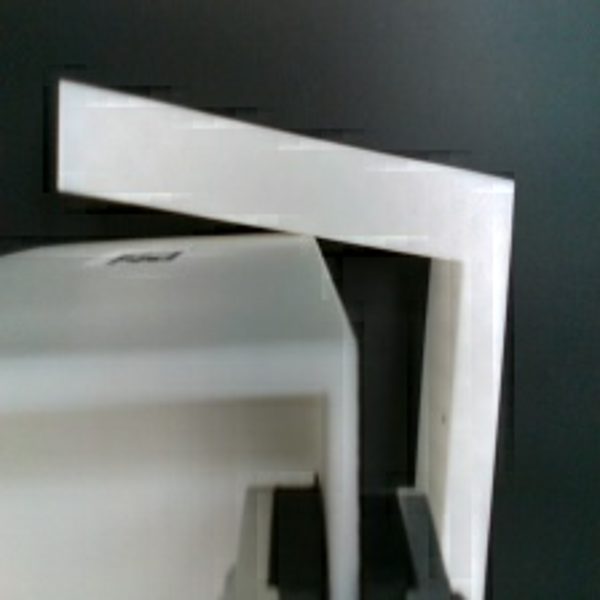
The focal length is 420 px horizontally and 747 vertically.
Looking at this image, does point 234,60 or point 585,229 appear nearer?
point 234,60

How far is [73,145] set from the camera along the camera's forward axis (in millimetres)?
146

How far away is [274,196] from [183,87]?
0.177 ft

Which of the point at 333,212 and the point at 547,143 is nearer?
the point at 333,212

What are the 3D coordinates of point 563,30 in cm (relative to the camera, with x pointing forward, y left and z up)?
(19.9, -12.2, 7.0)

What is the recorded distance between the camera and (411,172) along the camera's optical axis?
163 millimetres

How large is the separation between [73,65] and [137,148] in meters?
0.048

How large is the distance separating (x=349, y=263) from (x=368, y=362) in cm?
2.8

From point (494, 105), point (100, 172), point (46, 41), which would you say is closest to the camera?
point (100, 172)

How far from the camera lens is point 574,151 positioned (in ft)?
0.671

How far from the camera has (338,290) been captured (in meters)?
0.193

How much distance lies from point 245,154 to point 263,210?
1.3cm

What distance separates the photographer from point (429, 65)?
19.2 centimetres

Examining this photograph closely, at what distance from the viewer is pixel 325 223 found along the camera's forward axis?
0.524 feet

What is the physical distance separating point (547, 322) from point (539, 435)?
3.2 centimetres

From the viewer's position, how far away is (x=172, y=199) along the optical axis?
152 millimetres

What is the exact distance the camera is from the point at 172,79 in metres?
0.178

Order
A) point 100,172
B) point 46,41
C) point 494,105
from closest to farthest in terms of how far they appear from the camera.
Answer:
point 100,172 < point 46,41 < point 494,105

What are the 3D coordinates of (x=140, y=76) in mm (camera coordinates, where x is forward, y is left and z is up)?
(176, 68, 51)

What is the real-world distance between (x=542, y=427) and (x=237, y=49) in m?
0.180

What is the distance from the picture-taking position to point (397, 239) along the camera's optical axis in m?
0.165

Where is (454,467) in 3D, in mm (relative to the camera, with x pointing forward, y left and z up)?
(174, -61, -40)

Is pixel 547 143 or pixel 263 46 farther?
pixel 547 143
